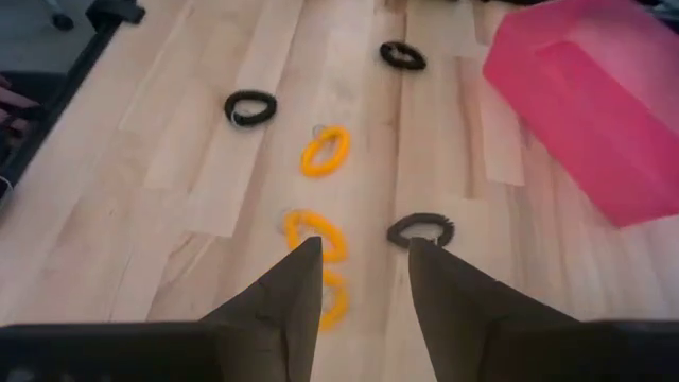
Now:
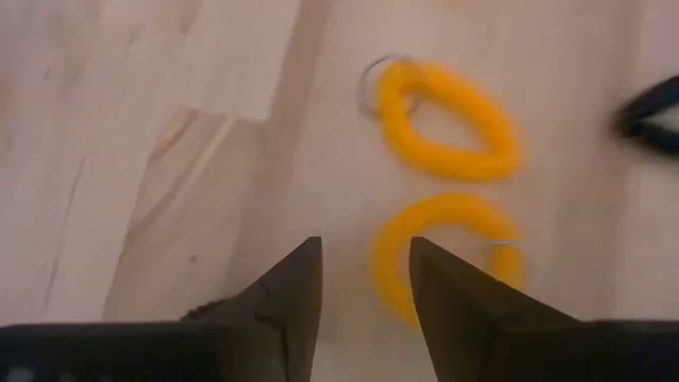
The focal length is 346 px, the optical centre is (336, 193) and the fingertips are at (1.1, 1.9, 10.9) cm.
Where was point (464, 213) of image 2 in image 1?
[324, 277]
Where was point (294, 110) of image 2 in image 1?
[245, 231]
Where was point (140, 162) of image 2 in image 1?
[163, 258]
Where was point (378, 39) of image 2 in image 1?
[285, 199]
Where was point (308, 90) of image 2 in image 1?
[252, 222]
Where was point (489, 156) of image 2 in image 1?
[334, 250]
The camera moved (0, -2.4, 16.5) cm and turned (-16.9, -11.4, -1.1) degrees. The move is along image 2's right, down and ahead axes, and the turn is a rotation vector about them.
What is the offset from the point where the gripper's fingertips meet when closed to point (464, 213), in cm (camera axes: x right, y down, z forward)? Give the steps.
In image 1: (324, 277)
Lens distortion: small
With the camera's turn undone = (324, 277) rotated by (16.9, 11.4, 1.1) degrees = (393, 174)
Parallax in x = 393 - 464 = -71 px
Pixels from centre = 393 - 336 = 57 px
Depth = (focal length * move right - pixels from centre * move ahead) / parallax = (346 * 0 - 57 * 16.5) / (-71) = (0 - 940.5) / (-71) = -940.5 / (-71) = 13.2 cm
Right of the camera = (x - centre x) * depth / focal length = (464 - 336) * 13.2 / 346 = 4.9 cm
Down from the camera = (y - centre y) * depth / focal length = (213 - 193) * 13.2 / 346 = 0.8 cm
Offset = (right, down, depth) - fingertips = (4.9, 0.8, 13.2) - (1.1, 1.9, 10.9) = (3.8, -1.1, 2.3) cm
Between the fingers? no
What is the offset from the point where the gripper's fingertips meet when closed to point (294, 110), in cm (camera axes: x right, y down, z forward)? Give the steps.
In image 1: (245, 231)
Lens distortion: small
With the camera's turn undone = (245, 231) rotated by (16.9, 11.4, 1.1) degrees = (316, 127)
Parallax in x = 316 - 294 = 22 px
Pixels from centre = 316 - 336 = -20 px
Depth = (focal length * move right - pixels from centre * move ahead) / parallax = (346 * 0 - (-20) * 16.5) / 22 = (0 - (-330)) / 22 = 330 / 22 = 15.0 cm
Right of the camera = (x - centre x) * depth / focal length = (294 - 336) * 15.0 / 346 = -1.8 cm
Down from the camera = (y - centre y) * depth / focal length = (110 - 193) * 15.0 / 346 = -3.6 cm
Offset = (right, down, depth) - fingertips = (-1.8, -3.6, 15.0) - (1.1, 1.9, 10.9) = (-2.9, -5.5, 4.1) cm
Between the fingers? no
